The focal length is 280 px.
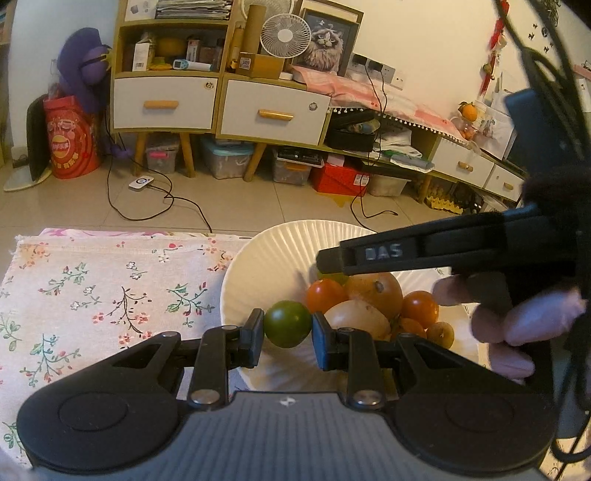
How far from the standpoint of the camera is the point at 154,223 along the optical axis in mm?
746

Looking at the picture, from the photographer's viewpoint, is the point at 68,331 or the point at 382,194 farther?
the point at 382,194

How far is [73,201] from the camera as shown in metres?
0.73

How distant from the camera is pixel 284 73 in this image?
85.6cm

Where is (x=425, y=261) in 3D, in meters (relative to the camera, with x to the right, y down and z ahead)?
(0.055, 0.003, 0.100)

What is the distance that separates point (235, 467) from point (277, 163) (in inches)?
41.65

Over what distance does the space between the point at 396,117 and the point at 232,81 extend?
623mm

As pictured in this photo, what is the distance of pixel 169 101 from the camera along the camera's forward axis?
0.74 meters

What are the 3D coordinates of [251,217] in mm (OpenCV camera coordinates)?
(-112, -113, 874)

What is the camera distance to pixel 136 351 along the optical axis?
78 millimetres

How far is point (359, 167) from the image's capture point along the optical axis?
1059 millimetres

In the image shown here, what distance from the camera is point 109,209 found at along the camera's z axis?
74.5cm

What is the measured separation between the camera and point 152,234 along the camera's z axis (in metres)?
0.25

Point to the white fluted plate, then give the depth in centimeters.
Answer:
[236, 266], 19.1 centimeters

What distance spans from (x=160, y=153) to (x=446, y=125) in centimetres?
121.6

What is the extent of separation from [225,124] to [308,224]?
0.76 meters

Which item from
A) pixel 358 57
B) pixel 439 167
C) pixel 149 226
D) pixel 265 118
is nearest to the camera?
pixel 149 226

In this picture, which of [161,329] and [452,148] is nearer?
[161,329]
